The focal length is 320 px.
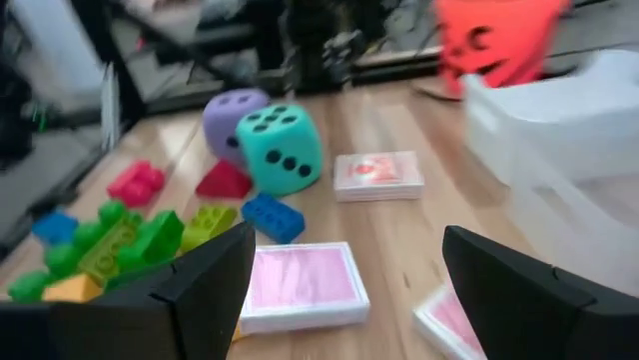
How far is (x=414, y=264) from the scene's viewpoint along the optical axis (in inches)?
10.84

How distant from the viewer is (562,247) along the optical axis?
0.233 metres

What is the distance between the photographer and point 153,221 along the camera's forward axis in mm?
323

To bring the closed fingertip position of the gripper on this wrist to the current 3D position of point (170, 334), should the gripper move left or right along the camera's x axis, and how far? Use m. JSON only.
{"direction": "left", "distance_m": 0.037}

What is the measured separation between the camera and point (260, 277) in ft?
0.798

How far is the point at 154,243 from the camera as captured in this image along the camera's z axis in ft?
0.990

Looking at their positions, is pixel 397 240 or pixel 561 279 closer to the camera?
pixel 561 279

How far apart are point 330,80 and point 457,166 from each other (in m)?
0.323

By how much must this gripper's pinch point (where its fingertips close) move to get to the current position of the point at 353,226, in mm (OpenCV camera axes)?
(24, 27, 213)

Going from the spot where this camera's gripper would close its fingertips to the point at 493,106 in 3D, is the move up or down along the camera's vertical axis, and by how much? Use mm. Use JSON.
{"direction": "up", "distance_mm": 92}

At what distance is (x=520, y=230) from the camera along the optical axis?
11.33 inches

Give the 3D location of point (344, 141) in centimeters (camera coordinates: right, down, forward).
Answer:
(3.7, -5.6, 46.4)

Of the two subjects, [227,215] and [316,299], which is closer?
[316,299]

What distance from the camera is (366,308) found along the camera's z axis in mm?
231

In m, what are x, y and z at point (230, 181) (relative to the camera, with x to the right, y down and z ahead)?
(-0.104, 0.001, 0.382)

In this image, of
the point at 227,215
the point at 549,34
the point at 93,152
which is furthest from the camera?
the point at 93,152

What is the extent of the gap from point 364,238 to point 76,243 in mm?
278

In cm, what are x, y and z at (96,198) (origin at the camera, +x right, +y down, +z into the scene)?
(-29.7, 2.3, 43.0)

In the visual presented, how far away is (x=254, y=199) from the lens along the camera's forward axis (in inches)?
13.60

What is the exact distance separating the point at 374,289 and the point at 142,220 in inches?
10.73

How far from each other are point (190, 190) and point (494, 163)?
1.185 ft

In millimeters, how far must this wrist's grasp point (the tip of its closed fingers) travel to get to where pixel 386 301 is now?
166

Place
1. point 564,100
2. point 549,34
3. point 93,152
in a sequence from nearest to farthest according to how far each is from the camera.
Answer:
point 564,100, point 549,34, point 93,152

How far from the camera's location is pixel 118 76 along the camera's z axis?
591 mm

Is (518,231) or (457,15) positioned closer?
(518,231)

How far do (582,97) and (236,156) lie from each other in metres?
0.449

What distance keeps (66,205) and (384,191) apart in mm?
413
